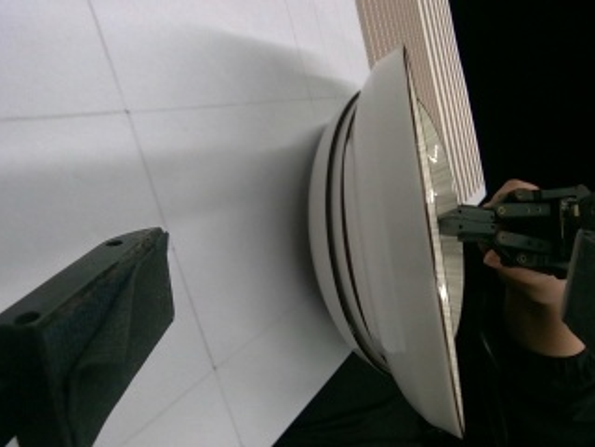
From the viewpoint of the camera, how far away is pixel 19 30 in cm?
12.3

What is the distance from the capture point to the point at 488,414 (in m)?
0.434

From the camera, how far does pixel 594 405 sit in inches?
14.98

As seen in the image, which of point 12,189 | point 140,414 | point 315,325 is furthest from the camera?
point 315,325

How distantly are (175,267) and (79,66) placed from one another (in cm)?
7.4

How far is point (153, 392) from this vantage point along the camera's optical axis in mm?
142

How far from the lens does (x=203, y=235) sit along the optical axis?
167mm

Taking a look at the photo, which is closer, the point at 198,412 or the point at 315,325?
the point at 198,412

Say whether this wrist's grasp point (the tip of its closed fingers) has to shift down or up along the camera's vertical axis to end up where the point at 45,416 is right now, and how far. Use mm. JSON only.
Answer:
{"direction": "down", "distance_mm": 19}

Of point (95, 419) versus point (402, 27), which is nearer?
point (95, 419)

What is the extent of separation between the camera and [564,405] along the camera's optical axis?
392mm

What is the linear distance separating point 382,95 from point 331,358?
0.495 feet

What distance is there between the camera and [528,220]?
29.2 centimetres

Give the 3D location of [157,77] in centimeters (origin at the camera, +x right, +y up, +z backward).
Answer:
(-5.3, 5.6, -15.8)

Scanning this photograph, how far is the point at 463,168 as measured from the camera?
481mm

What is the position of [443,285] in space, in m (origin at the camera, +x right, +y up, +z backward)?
(0.046, -0.019, -0.123)

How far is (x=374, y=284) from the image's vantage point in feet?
0.468

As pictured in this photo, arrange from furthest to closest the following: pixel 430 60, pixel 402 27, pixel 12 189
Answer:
pixel 430 60
pixel 402 27
pixel 12 189

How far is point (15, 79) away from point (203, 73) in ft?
0.239

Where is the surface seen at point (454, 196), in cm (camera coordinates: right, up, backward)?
(12.8, 2.2, -31.8)

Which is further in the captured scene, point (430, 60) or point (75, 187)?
point (430, 60)

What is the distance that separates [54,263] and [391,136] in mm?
110

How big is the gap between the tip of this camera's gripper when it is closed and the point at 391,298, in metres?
0.033

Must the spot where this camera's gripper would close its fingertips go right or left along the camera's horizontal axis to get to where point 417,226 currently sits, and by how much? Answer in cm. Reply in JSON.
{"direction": "right", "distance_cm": 1.9}

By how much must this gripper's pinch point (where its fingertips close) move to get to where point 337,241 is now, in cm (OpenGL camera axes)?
(-0.1, 0.0, -6.1)

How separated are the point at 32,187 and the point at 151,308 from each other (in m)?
0.064

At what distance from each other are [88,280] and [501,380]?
47.5 cm
